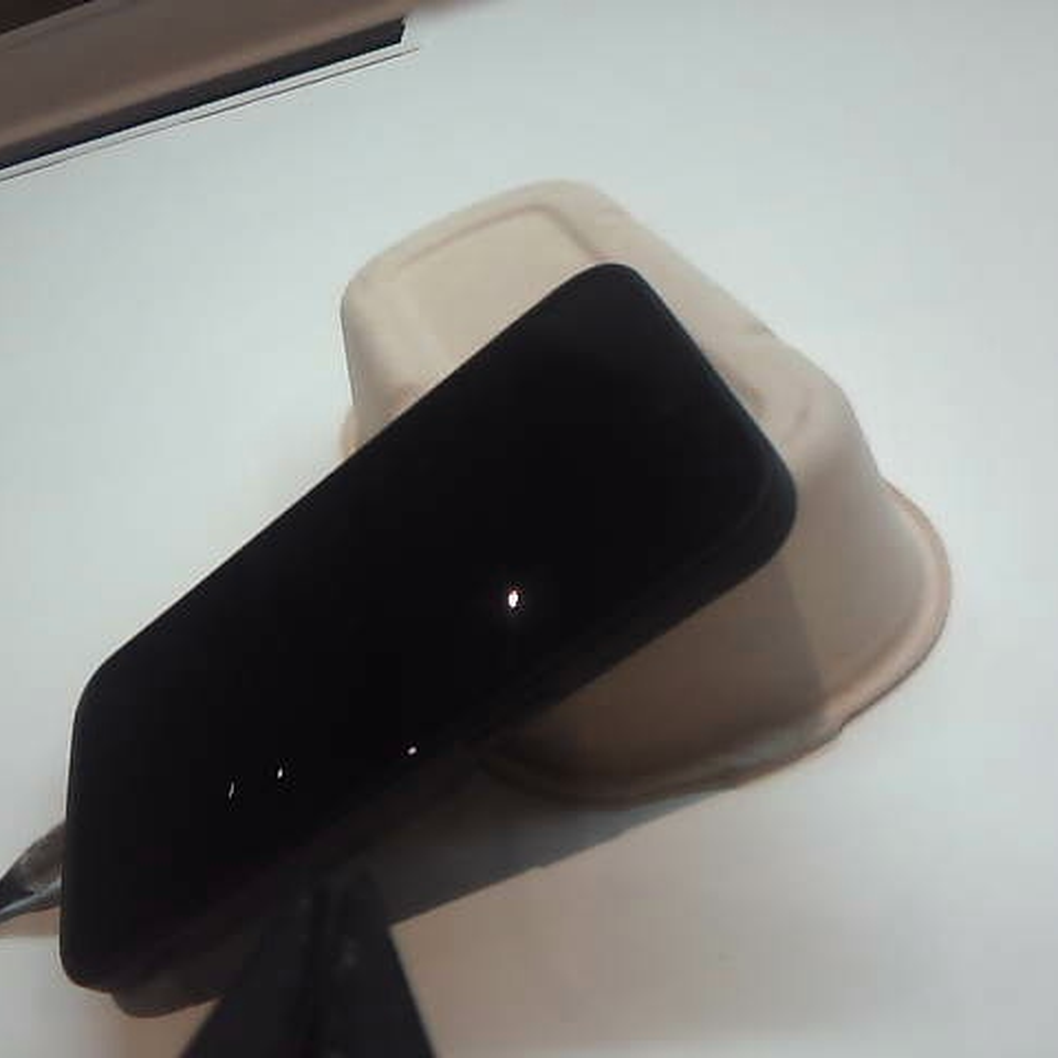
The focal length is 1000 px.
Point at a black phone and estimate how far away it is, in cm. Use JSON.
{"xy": [583, 486], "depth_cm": 17.3}
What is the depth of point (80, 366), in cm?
42.1
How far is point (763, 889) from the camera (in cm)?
18.2
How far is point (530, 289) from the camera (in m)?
0.25
